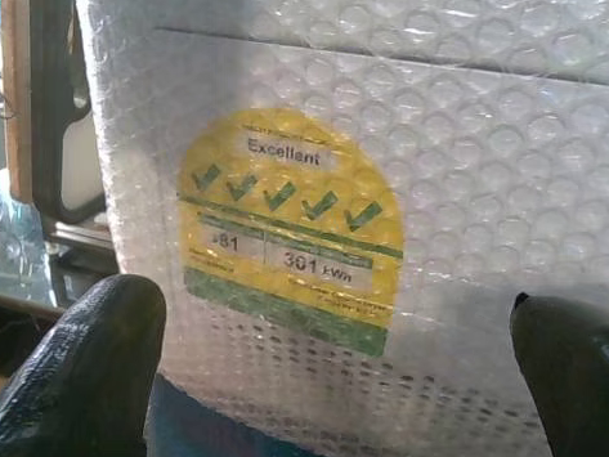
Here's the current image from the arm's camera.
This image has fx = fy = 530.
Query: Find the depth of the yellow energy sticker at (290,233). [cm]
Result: 17.9 centimetres
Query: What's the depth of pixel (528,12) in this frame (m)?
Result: 0.122 metres
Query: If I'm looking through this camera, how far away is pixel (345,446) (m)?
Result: 0.234 metres
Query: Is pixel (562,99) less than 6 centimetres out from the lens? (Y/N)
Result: N
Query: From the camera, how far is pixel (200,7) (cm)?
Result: 14.7 centimetres
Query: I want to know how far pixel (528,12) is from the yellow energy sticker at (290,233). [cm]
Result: 9.4 centimetres
